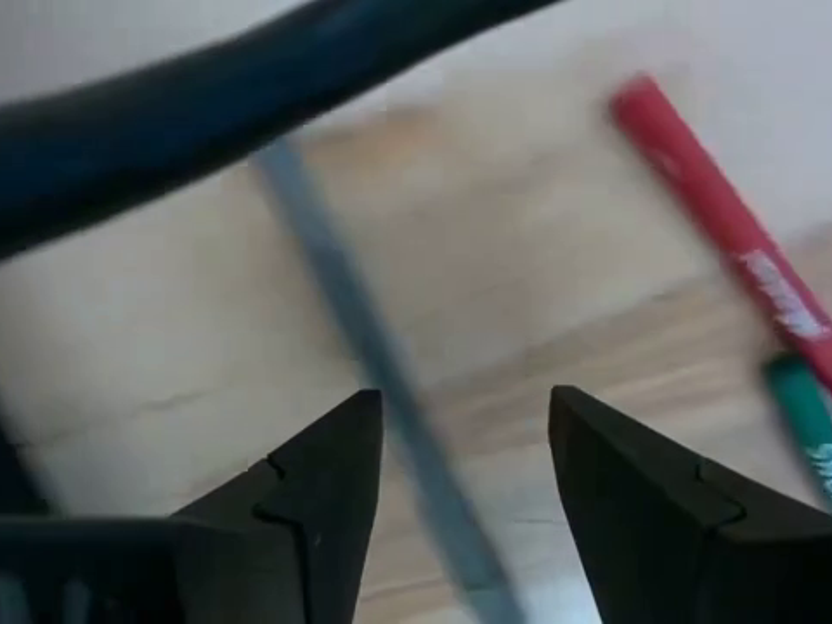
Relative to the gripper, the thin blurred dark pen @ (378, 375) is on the left.
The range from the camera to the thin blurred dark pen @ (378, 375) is 4.7 in.
